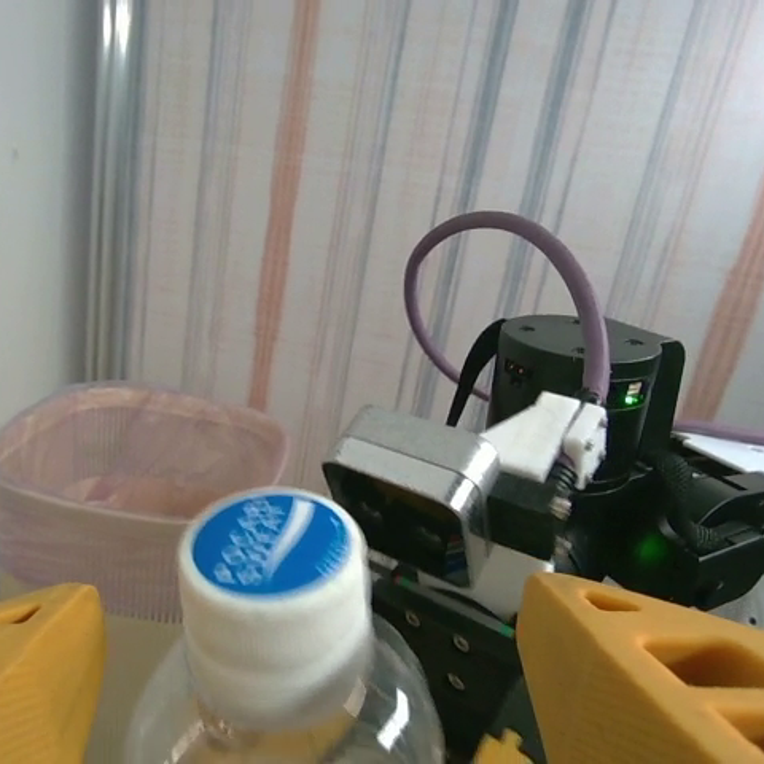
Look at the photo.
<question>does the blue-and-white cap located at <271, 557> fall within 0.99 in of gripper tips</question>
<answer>Yes</answer>
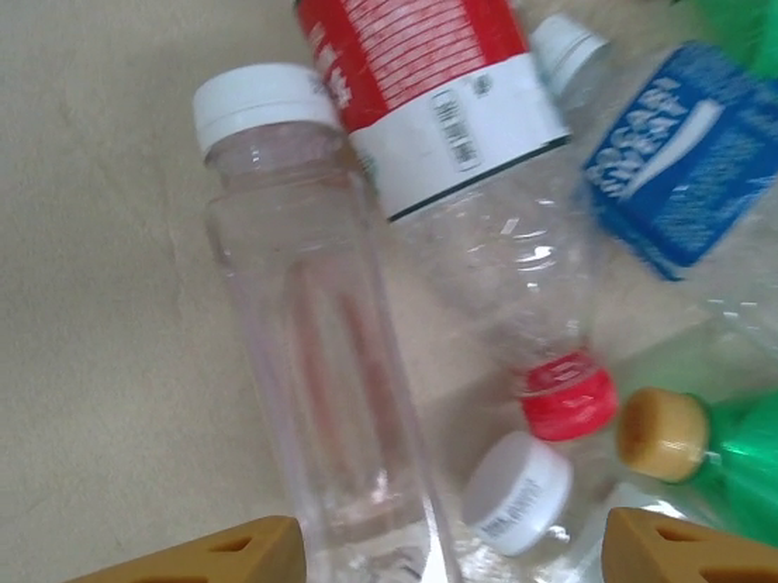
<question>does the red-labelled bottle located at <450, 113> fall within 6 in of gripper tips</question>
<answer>Yes</answer>
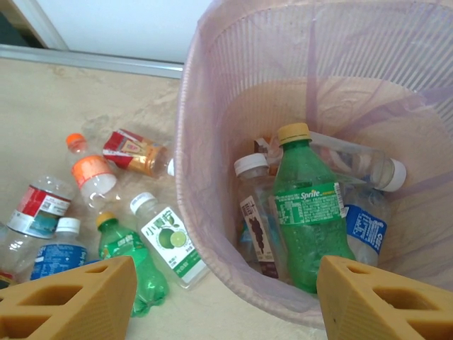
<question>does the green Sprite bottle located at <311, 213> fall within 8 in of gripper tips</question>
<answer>Yes</answer>
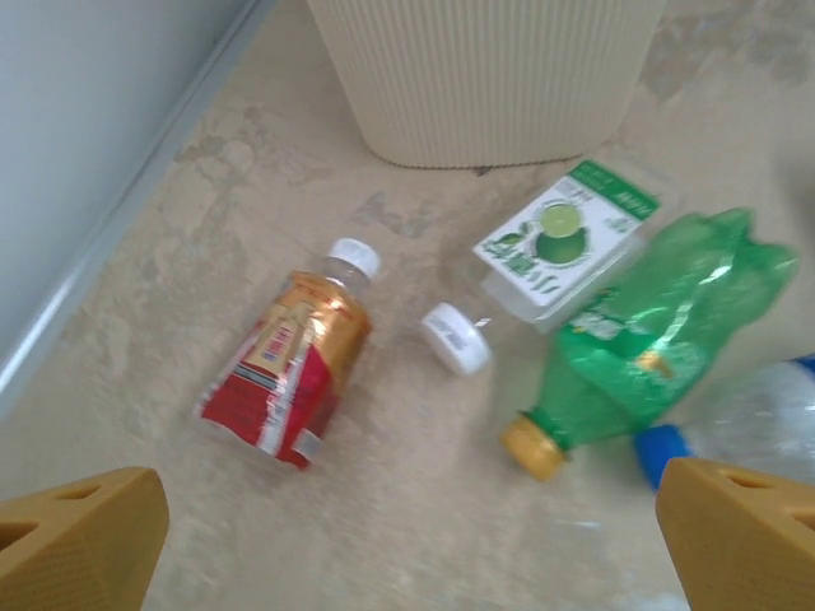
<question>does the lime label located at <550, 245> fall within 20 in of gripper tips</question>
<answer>Yes</answer>
